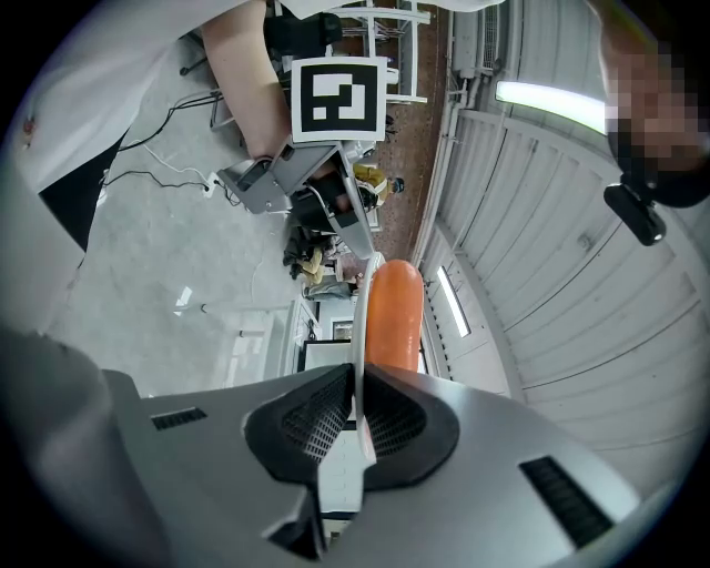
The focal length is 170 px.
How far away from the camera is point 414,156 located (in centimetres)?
227.4

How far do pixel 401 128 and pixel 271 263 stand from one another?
2.711 metres

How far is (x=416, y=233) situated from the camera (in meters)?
3.529

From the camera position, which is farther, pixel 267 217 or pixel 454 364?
pixel 454 364

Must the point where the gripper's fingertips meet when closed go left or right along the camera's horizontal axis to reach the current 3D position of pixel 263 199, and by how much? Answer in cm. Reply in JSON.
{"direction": "left", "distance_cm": 9.1}

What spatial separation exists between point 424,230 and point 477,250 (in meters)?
1.179

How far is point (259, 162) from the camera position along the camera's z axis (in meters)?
0.135

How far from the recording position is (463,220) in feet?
7.883

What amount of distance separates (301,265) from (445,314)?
3002 mm

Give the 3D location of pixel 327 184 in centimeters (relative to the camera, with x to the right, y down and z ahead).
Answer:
(-2.8, -9.4, 14.9)

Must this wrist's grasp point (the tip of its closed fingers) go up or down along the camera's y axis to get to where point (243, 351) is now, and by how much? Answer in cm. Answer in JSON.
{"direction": "down", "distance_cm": 62.5}

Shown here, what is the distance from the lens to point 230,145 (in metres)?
1.114

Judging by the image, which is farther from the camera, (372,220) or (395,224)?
(395,224)

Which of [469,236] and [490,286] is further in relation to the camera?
[469,236]

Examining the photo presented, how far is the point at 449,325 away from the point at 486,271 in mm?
1527

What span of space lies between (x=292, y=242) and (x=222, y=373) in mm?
2278

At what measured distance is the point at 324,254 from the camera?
8.775ft

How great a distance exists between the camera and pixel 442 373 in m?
3.060

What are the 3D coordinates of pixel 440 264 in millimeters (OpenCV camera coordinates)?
(1775, -330, 3269)

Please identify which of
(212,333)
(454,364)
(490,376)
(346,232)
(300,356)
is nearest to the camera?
(346,232)

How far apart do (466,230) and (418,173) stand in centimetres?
125.6

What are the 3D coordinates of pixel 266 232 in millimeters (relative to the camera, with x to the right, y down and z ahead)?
(-1174, -631, 2003)

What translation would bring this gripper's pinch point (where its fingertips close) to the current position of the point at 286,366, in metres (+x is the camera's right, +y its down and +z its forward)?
(-0.325, 0.361, 0.609)

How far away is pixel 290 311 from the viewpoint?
91.3 cm

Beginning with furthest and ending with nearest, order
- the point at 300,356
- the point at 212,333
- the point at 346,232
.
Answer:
the point at 212,333 → the point at 300,356 → the point at 346,232

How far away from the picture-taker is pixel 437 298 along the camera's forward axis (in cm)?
358.8

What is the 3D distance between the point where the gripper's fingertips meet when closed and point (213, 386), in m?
1.523
